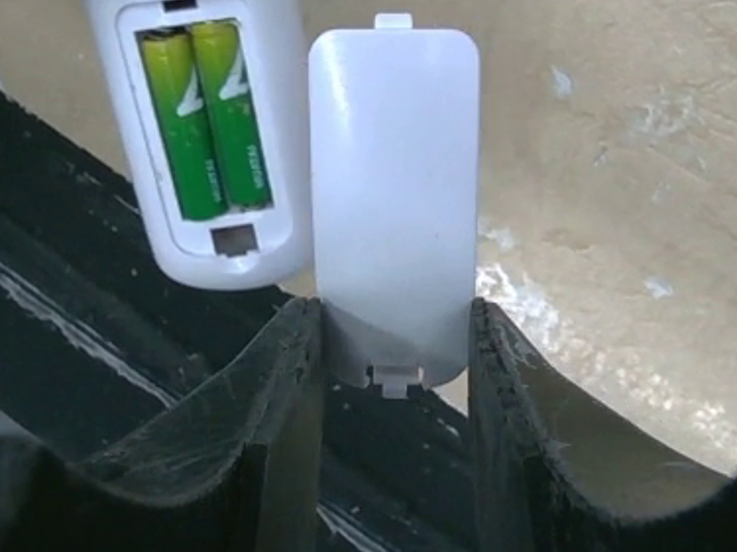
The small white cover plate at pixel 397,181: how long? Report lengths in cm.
6.5cm
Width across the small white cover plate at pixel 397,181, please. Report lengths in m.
0.027m
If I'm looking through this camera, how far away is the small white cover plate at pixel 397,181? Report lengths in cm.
14.0cm
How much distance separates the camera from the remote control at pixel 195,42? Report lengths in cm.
17.7cm
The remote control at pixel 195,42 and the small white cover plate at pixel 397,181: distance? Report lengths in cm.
6.4cm
